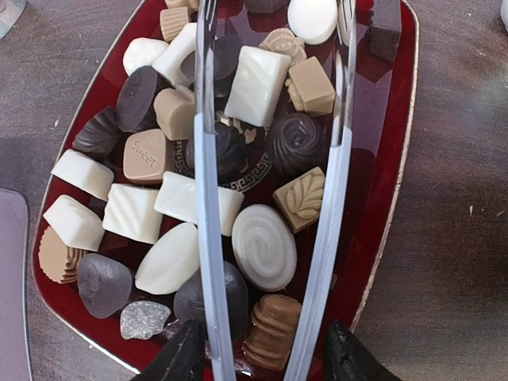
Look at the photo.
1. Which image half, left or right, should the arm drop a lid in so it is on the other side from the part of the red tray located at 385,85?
Left.
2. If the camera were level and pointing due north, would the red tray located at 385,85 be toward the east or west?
East.
